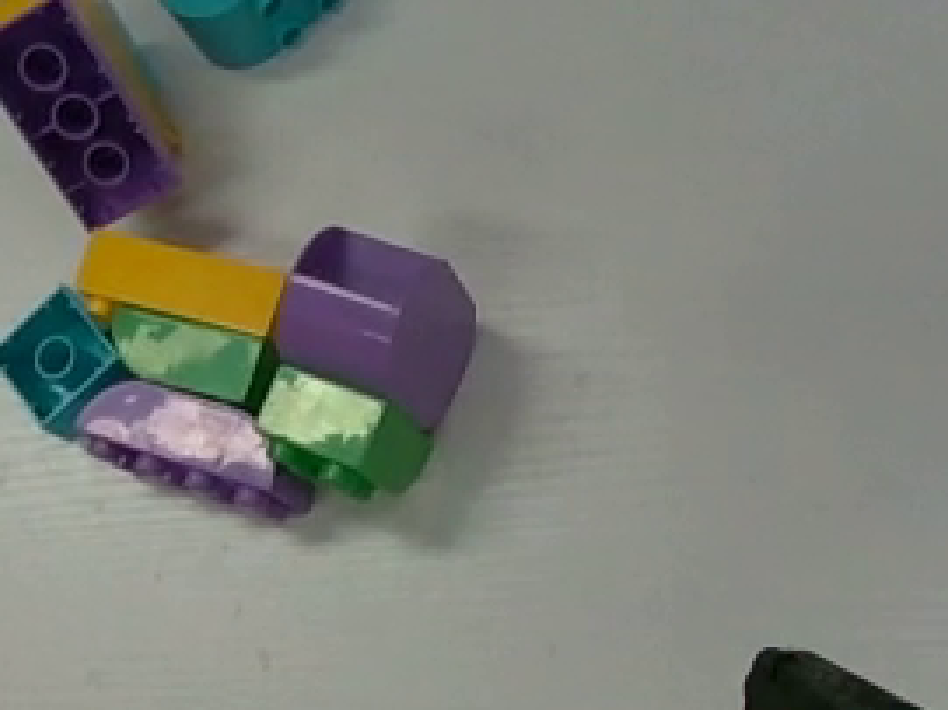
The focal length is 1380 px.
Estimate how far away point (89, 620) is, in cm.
40.5
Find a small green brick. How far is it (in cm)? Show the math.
Position in the image: (348, 438)
Edges: (322, 483), (361, 394)
Size in pixels = √((361 − 322)² + (483 − 394)²) = 97 px
True size ≈ 2.5 cm
Distance from the camera = focal length × true size / size in pixels = 1380 × 2.5 / 97 = 35.6 cm
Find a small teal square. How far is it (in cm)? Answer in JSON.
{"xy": [61, 365], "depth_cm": 41.2}
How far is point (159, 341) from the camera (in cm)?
38.2
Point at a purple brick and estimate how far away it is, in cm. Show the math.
Position in the image: (43, 68)
Edges: (15, 19), (136, 208)
Size in pixels = √((136 − 15)² + (208 − 19)²) = 224 px
True size ≈ 6.2 cm
Distance from the camera = focal length × true size / size in pixels = 1380 × 6.2 / 224 = 38.2 cm
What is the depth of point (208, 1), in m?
0.40
